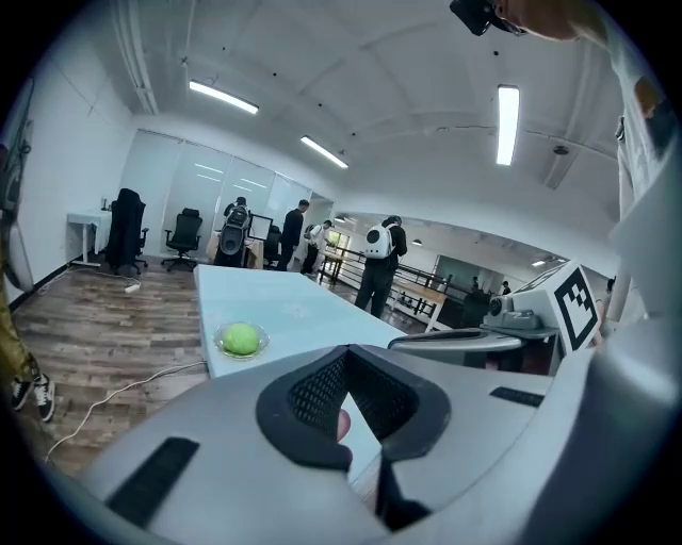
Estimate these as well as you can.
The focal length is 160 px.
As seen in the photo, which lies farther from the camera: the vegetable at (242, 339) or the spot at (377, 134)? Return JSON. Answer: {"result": "spot at (377, 134)"}
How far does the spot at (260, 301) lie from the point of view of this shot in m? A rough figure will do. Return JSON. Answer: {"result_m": 0.7}
